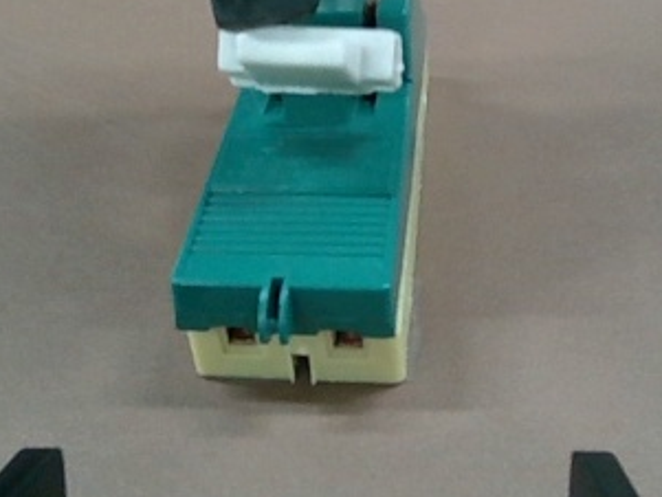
how long the white lever in real life
Use a full sentence.
From one end to the other, the white lever is roughly 41 mm.
Give me the width of the white lever, please. Use a full sentence.
The width of the white lever is 14 mm.
Depth to the white lever, please. Use a full sentence.
Along the camera's viewing axis, the white lever is 181 mm out.
From the camera, how far is the load switch? Use a full sentence.
The distance between the lens and the load switch is 174 mm.
